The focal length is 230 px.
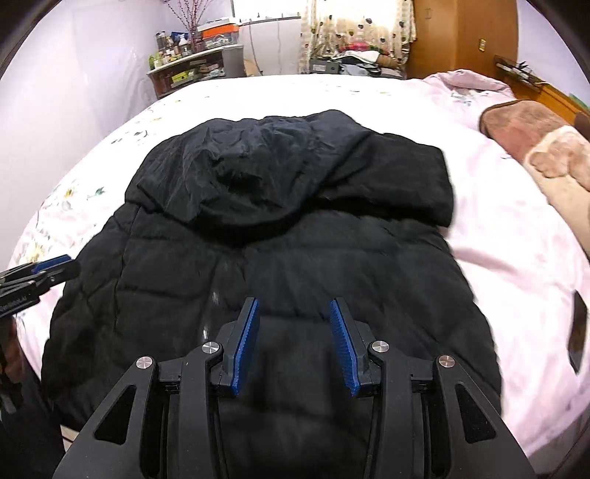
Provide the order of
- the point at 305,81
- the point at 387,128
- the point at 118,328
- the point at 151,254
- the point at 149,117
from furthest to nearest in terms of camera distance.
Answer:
the point at 305,81 > the point at 149,117 > the point at 387,128 > the point at 151,254 > the point at 118,328

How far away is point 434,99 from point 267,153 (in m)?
0.88

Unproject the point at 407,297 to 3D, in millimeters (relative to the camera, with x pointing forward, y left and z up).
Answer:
(178, -101, -45)

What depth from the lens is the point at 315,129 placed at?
28.2cm

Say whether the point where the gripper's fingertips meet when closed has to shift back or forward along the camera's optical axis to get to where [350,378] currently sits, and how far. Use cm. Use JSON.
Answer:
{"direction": "back", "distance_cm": 6.5}

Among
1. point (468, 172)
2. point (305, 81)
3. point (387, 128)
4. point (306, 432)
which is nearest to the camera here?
point (306, 432)

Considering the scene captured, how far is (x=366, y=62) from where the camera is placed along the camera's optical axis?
3.629ft

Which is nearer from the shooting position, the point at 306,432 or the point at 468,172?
the point at 306,432

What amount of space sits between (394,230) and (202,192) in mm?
219

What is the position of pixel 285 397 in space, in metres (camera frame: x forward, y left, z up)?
(0.138, 0.005, -0.110)

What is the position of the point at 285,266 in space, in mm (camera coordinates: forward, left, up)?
(211, 6, -19)

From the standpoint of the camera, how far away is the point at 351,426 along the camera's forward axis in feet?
0.40

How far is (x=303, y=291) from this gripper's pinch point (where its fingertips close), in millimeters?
64

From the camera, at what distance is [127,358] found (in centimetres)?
15.8

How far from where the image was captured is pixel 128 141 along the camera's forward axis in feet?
1.61

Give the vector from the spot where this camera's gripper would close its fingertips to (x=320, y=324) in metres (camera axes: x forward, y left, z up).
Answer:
(0.044, -0.022, -0.026)

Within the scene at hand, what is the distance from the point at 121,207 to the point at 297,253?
0.29 m

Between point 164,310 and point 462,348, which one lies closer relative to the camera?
point 462,348

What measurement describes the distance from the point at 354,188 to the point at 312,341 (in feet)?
0.56

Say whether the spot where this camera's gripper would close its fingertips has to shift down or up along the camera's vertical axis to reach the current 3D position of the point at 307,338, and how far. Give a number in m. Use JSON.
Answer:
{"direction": "down", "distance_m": 0.035}

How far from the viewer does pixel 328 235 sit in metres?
0.23

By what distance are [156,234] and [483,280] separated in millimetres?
415

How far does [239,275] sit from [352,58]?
5.581 feet

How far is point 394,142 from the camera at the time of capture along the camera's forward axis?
0.26 m

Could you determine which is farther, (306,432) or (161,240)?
(161,240)

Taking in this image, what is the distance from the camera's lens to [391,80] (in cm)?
82.3

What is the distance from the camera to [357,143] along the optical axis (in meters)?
0.25
